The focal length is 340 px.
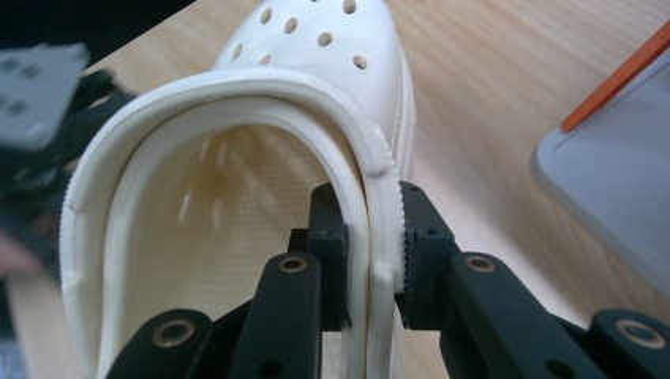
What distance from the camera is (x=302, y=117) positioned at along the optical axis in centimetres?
7.8

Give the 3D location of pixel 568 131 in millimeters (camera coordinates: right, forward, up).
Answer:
(147, 215, 36)

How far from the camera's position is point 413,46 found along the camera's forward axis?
27.6cm

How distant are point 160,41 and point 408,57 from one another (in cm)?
23.8

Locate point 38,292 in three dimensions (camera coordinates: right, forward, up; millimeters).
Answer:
(-215, 248, -76)

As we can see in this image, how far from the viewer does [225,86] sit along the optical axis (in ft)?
0.245

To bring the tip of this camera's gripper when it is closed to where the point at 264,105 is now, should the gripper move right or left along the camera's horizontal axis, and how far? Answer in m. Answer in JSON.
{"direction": "left", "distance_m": 0.025}

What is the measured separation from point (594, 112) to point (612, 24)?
88 mm

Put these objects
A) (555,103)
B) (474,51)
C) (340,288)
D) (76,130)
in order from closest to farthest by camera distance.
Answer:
(340,288) → (76,130) → (555,103) → (474,51)

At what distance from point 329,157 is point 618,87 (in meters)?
0.206

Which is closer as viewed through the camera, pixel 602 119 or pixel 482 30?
pixel 602 119

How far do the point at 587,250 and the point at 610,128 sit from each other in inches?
3.16

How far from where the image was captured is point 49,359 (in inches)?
9.02

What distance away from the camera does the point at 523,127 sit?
0.234 m

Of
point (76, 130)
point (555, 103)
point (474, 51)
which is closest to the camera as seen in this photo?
point (76, 130)

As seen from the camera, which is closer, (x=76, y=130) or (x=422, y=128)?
(x=76, y=130)

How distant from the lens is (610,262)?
194 millimetres

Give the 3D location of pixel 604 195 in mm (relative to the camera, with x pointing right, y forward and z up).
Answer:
(160, 201, -4)

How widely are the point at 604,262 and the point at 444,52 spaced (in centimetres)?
17.9

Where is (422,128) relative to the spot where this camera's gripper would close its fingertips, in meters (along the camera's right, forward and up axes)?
(0.054, 0.134, 0.050)

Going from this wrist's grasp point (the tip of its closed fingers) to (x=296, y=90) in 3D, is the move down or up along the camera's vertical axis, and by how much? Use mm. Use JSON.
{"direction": "up", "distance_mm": 28}

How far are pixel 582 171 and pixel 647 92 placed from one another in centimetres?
7.3

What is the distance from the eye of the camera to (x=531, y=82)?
0.806ft

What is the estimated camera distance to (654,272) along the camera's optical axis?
185 mm

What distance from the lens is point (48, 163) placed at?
0.609 feet

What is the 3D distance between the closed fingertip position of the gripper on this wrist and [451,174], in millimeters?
138

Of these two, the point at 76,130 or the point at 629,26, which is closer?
the point at 76,130
